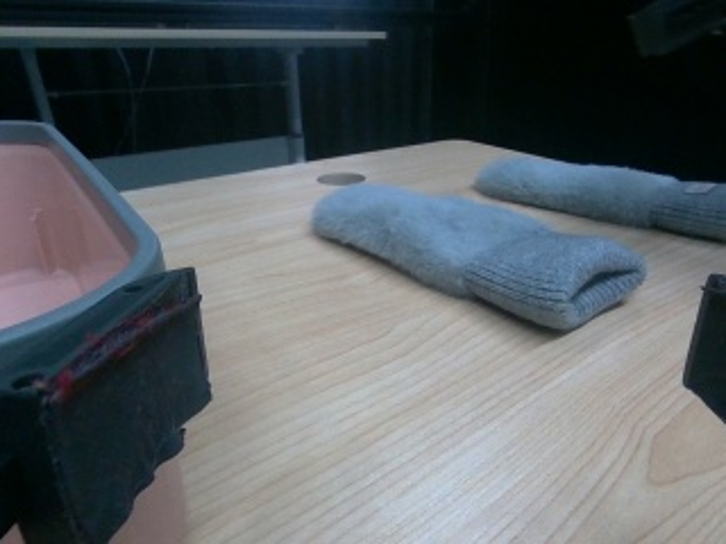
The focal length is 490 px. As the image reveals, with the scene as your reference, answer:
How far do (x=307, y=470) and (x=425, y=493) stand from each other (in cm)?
4.1

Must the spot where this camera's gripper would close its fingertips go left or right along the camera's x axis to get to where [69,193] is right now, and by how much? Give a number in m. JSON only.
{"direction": "left", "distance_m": 0.159}

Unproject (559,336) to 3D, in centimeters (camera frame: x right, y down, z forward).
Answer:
(9.8, 3.2, 23.8)

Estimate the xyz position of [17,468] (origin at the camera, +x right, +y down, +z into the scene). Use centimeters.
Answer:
(-3.6, 2.1, 5.4)

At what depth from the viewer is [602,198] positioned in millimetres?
380

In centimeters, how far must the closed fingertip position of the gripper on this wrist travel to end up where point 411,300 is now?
16.4

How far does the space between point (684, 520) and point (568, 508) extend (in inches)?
1.38

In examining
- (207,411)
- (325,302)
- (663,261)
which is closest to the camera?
(207,411)

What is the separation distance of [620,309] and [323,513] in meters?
0.194

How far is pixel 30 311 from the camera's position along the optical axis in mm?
272

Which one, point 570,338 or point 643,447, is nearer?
point 643,447

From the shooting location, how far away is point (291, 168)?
0.562m

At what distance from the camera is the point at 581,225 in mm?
379

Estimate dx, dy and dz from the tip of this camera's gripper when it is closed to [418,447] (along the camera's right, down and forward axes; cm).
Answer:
(0.2, 5.6, 6.5)

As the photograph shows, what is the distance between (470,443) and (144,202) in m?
0.382

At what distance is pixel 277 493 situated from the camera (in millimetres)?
162

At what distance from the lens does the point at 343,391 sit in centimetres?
20.8

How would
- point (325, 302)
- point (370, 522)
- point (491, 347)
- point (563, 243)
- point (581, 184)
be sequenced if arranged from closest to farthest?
point (370, 522), point (491, 347), point (563, 243), point (325, 302), point (581, 184)

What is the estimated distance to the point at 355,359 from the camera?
22.7 centimetres

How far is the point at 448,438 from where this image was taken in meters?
0.180

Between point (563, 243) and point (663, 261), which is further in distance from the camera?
point (663, 261)

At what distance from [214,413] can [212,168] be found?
1570 millimetres

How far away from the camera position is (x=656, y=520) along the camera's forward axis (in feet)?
0.475

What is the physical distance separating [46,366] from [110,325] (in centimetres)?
1.0

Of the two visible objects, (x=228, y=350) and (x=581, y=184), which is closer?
(x=228, y=350)

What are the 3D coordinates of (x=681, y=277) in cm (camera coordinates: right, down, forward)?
(20.0, 0.4, 29.3)

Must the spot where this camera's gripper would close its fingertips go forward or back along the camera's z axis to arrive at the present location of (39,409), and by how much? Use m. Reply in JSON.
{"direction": "back", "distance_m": 0.060}
